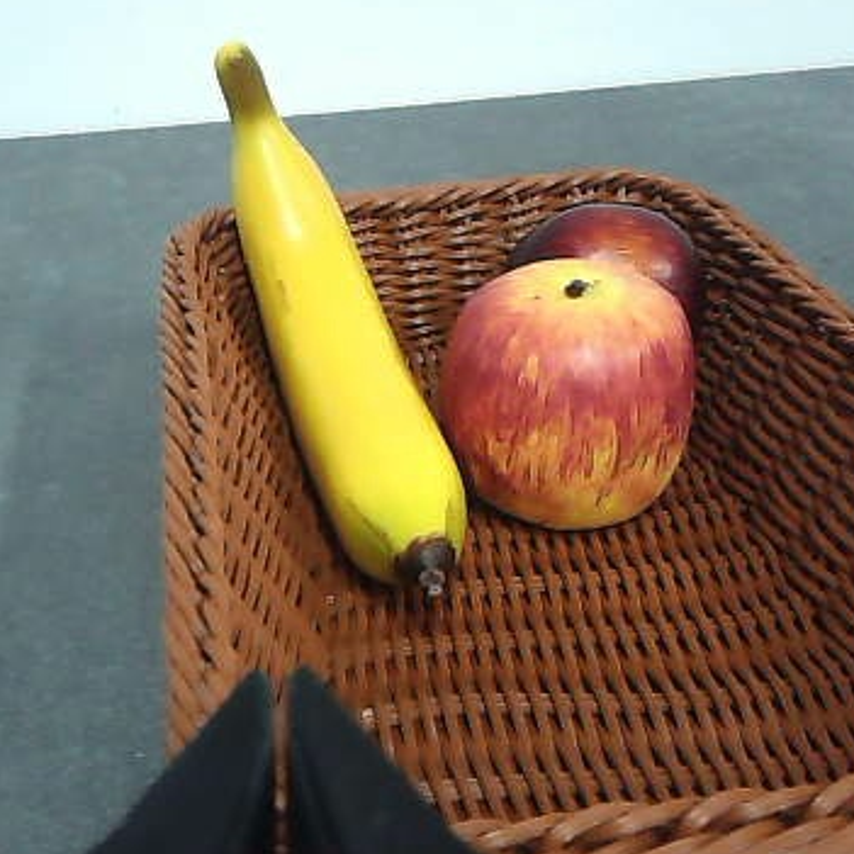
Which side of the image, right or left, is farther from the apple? left
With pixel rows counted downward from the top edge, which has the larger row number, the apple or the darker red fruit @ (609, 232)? the apple
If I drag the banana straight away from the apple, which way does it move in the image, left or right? left
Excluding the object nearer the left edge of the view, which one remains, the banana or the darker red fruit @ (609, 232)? the darker red fruit
